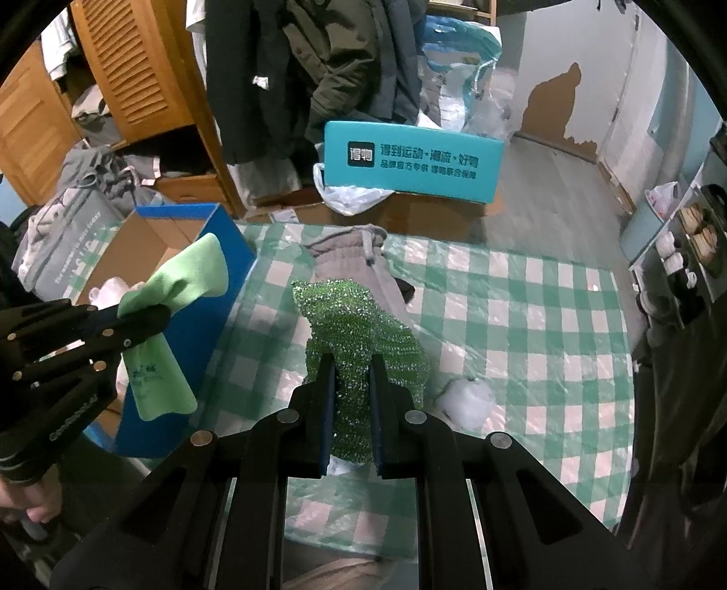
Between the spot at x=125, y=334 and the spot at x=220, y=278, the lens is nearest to the spot at x=125, y=334.
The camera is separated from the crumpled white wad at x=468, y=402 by 25.0cm.
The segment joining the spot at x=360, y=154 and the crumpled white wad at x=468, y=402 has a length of 45.3cm.
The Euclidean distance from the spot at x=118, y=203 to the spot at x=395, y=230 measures 100.1cm.
